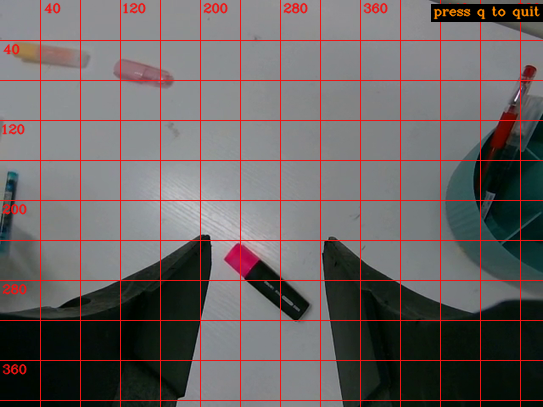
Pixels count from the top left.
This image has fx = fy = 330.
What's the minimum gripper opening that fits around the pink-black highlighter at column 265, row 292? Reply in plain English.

My estimate is 1.1 inches.

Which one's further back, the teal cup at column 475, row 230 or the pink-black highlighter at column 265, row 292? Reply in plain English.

The pink-black highlighter is more distant.

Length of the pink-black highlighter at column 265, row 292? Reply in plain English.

About 4.2 inches.

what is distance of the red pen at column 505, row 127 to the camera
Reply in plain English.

It's roughly 10.7 inches from the lens.

